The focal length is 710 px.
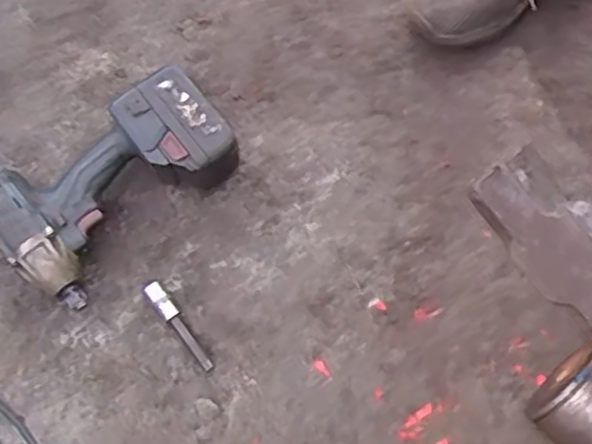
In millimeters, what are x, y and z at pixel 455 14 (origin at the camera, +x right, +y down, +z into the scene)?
(172, -223, 762)

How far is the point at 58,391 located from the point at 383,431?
1.020ft

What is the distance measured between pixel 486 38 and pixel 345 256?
30.1 centimetres

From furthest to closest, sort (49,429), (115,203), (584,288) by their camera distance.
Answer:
(115,203) > (49,429) > (584,288)

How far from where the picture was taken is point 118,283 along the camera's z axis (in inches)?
28.22

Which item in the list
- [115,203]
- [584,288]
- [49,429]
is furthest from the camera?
[115,203]

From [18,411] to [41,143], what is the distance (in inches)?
10.89

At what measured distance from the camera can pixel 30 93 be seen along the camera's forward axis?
78.3 centimetres

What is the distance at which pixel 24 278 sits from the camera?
0.680 metres

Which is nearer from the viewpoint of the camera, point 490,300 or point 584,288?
point 584,288

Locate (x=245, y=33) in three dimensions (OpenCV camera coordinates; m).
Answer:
(-0.057, -0.215, 0.811)

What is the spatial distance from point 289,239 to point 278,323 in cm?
8.8

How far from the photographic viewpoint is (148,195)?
0.767 metres

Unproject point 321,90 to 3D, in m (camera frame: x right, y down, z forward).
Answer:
(0.028, -0.145, 0.788)

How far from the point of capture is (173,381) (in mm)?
684

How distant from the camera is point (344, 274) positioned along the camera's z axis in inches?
28.43

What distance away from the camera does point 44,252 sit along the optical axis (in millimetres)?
672

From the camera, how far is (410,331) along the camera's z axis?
70.4 centimetres

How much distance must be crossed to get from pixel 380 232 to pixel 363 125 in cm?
12.3

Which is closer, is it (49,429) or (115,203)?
(49,429)

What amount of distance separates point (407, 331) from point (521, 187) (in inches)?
12.12

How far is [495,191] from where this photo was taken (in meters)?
0.433
